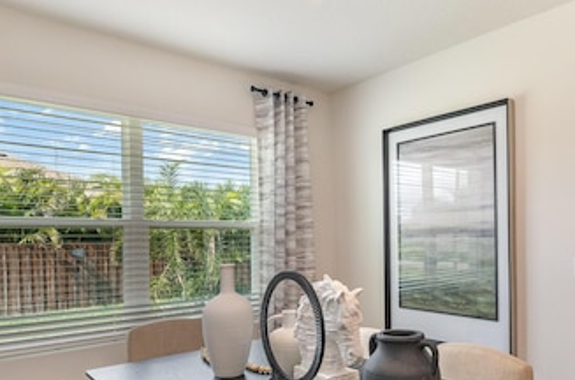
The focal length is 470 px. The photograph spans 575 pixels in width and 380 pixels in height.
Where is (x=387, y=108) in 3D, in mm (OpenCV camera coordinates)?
(741, -576, 3372)

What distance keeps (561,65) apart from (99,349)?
2969mm

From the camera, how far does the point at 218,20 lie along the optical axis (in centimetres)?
273

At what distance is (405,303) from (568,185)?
1.33 meters

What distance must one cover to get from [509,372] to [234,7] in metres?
2.15

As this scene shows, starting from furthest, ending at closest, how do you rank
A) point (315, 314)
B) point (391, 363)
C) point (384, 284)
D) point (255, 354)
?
point (384, 284) > point (255, 354) > point (315, 314) > point (391, 363)

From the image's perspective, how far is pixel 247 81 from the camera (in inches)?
137

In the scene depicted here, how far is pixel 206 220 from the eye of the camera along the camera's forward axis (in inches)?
127

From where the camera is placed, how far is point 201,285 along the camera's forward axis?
3.15 metres

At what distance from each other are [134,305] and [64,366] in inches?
18.4

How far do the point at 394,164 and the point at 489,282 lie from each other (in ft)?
3.60

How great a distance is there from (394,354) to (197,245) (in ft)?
7.47

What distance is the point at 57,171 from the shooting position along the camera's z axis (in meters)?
2.80

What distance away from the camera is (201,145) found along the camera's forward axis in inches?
129

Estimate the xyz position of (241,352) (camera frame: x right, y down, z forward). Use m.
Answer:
(-0.17, 0.63, 1.81)

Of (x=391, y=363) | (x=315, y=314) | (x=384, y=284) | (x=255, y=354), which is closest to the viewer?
(x=391, y=363)

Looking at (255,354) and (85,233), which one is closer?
(255,354)

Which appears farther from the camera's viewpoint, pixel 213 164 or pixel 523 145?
pixel 213 164

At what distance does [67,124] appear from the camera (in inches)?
113

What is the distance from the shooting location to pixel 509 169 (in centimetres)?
247

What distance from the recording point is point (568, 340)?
216 centimetres

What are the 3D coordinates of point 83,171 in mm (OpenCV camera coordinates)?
(-1105, -82, 2879)

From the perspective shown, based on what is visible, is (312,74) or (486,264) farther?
(312,74)
